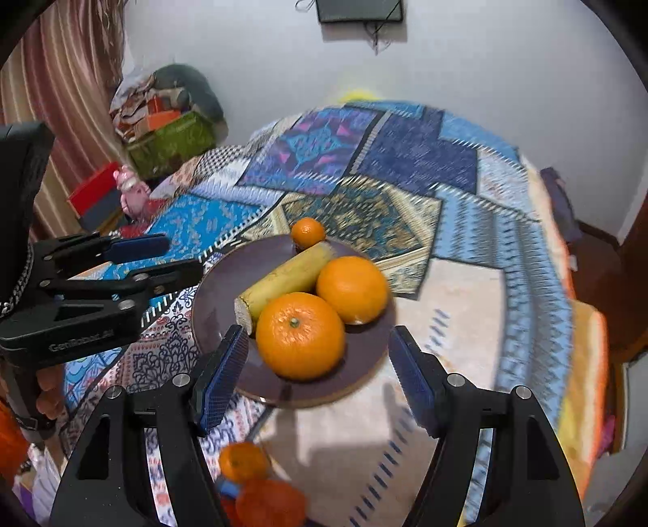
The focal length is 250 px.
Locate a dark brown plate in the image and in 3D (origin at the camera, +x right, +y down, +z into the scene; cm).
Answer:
(218, 292), at (-9.9, 2.4, 24.1)

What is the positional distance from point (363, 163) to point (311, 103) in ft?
3.493

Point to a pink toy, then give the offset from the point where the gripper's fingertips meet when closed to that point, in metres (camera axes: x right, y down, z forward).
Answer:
(132, 190), offset (-0.706, -0.336, 0.603)

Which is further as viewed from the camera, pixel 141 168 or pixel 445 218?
pixel 141 168

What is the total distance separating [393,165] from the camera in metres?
0.373

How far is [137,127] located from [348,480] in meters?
1.664

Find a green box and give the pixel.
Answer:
(170, 142)

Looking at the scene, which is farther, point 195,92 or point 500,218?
point 195,92

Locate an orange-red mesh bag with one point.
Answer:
[271,506]

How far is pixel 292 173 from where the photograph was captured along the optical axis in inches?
16.42

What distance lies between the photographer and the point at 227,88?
1168 millimetres

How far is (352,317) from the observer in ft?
0.676

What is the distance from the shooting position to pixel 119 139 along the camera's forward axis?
1076 mm

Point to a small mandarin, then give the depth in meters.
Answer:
(307, 232), 0.261 meters

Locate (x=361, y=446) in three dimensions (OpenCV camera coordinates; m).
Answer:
(0.034, 0.132, 0.150)

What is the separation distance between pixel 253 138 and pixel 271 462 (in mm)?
759

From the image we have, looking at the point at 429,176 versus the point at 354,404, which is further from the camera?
the point at 429,176

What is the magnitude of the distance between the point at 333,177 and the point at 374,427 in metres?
0.351

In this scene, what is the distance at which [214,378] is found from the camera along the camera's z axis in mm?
75

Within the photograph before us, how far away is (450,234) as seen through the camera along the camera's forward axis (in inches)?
11.60

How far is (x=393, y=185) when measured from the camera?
0.350 metres

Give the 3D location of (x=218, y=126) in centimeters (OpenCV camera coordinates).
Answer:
(-65.2, -94.3, 138.3)
